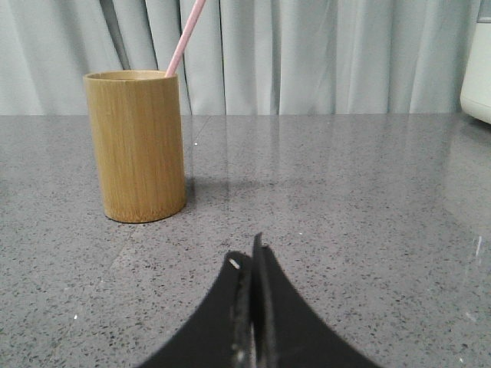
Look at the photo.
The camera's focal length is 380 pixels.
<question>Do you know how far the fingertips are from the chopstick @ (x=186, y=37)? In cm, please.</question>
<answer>26.6</answer>
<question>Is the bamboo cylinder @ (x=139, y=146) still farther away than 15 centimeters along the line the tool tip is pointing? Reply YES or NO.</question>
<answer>YES</answer>
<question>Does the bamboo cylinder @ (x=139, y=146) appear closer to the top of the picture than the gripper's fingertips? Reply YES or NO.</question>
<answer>YES</answer>
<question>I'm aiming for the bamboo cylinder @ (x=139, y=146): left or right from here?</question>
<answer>left</answer>
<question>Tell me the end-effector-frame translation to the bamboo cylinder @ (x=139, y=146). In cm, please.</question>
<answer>left: 9.4 / down: 2.0 / forward: 21.4</answer>
